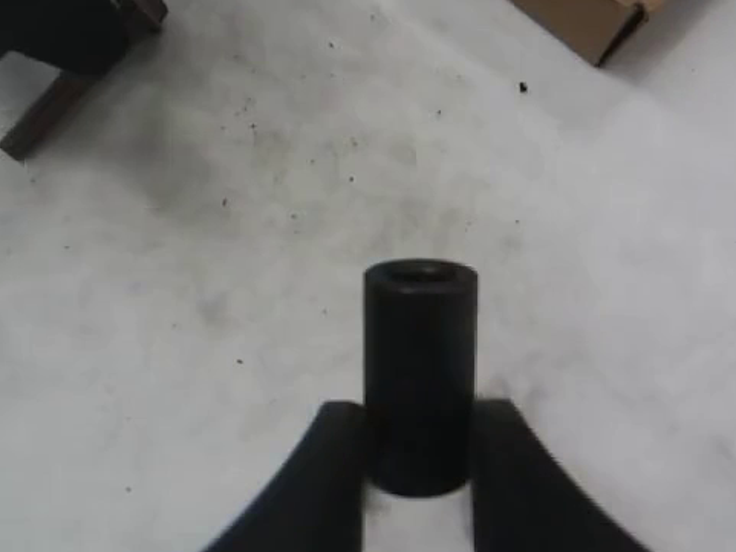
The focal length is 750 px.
Question: How far is point <677, 205> from where the picture was taken? Tell me briefly.
Answer: Along the camera's viewing axis, point <677, 205> is 26.7 cm out.

Question: Identify whichever of the black sleeve located at <420, 360> and the bolt located at <66, 90> lies farther from the camera. Use a full sentence.
Answer: Of the two, the black sleeve located at <420, 360> and the bolt located at <66, 90>, the farther is the bolt.

Question: Who's closer to the camera, point <192, 8> or point <566, 519>? Use a full sentence.
Answer: Between point <192, 8> and point <566, 519>, the one more in the foreground is point <566, 519>.

Question: Verify: point <236, 528> has smaller depth from the camera than point <551, 225>. (Y/N)
Answer: Y

Question: Checking: how far is the bolt located at <66, 90> from point <83, 196>? Use a full sentence.
Answer: The actual distance between the bolt located at <66, 90> and point <83, 196> is close to 3.6 cm.

Question: Give the 3D distance separating point <236, 528> and the black sleeve located at <420, 360>. Use a full sentence.
Answer: The direct distance between point <236, 528> and the black sleeve located at <420, 360> works out to 3.7 cm.

